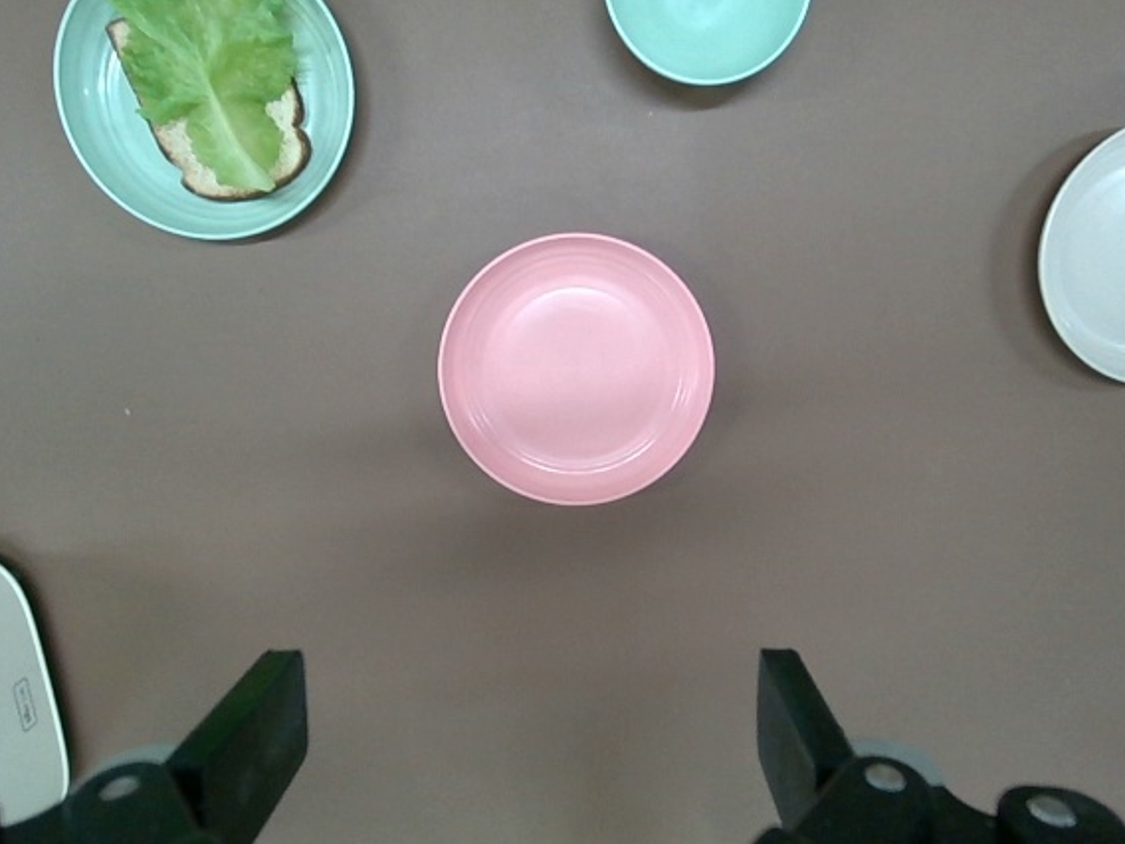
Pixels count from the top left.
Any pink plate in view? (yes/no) yes
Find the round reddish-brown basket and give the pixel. not in the image
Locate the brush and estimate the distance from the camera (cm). not in view
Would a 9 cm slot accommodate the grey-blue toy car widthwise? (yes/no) grey-blue toy car not found
